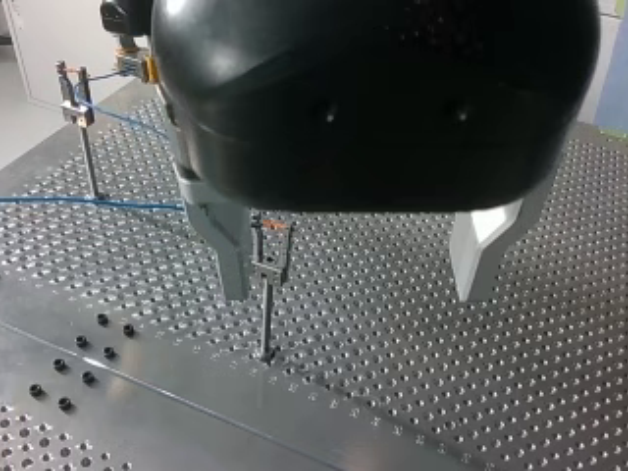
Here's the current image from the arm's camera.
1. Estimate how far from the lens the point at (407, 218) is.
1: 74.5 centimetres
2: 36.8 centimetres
1
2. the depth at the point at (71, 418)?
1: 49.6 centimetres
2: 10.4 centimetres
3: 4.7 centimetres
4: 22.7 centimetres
1
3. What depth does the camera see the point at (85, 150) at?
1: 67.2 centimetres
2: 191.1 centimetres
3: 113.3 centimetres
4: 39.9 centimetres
1
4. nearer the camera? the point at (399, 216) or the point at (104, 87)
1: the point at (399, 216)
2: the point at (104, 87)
1
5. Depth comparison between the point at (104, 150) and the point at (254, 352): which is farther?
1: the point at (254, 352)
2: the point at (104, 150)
2
